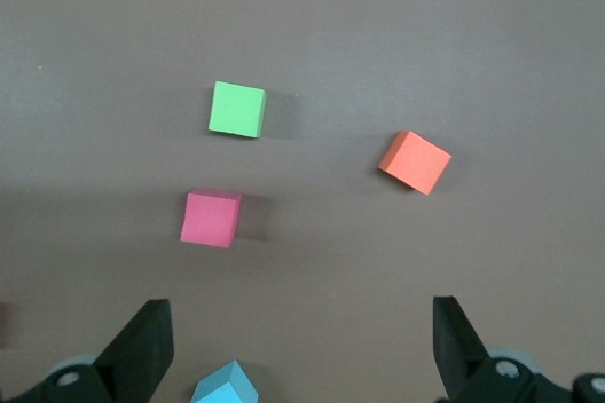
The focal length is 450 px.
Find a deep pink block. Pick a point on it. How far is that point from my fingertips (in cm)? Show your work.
Where the fingertips would meet: pixel (303, 302), depth: about 16.4 cm
Deep pink block: pixel (211, 211), depth: about 53.8 cm
Forward = object depth - fingertip depth = 53.8 - 16.4 = 37.4 cm
Right of the fingertips: about -13.6 cm
Down from the fingertips: about 2.5 cm
Distance = sqrt(forward^2 + right^2 + down^2) = sqrt(37.4^2 + (-13.6)^2 + 2.5^2) = 39.9 cm
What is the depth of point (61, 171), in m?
0.584
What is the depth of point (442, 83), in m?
0.608
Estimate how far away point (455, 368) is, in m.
0.122
